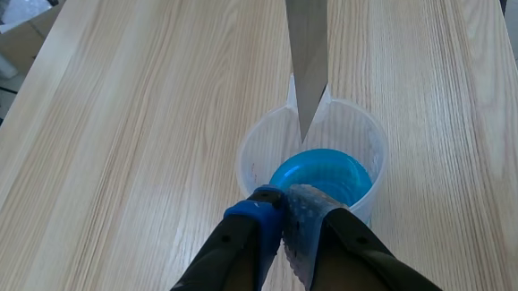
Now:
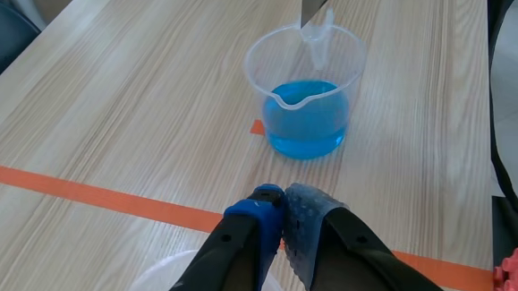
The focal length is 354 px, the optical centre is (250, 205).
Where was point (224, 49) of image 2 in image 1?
[204, 109]
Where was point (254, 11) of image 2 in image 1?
[228, 51]
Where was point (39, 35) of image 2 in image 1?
[2, 126]
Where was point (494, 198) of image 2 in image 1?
out of view
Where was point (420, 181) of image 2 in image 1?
[472, 255]
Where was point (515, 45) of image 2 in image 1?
out of view
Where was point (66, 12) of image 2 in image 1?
[24, 90]
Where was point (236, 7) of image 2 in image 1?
[207, 51]
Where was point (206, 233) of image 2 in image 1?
out of view
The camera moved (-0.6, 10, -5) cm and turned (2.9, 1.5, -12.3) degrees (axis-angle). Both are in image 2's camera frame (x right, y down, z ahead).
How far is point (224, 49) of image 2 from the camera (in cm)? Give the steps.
In image 1: (204, 109)
Lens distortion: small
Corrected for the turn = (204, 109) rotated by (-2.9, -1.5, 12.3) degrees = (215, 119)
Shift in y = 119 − 49 = 70 px
Pixels from centre = 119 − 205 = -86 px
Depth = (focal length × move down − pixels from centre × move ahead) / shift = (354 × 10 − (-86) × (-5)) / 70 = (3540 − 430) / 70 = 3110 / 70 = 44.4 cm
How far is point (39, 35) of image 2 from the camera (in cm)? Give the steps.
In image 1: (2, 126)
Lens distortion: small
Corrected for the turn = (2, 126) rotated by (-2.9, -1.5, 12.3) degrees = (12, 91)
Shift in y = 91 − 35 = 56 px
Pixels from centre = 91 − 205 = -114 px
Depth = (focal length × move down − pixels from centre × move ahead) / shift = (354 × 10 − (-114) × (-5)) / 56 = (3540 − 570) / 56 = 2970 / 56 = 53.0 cm
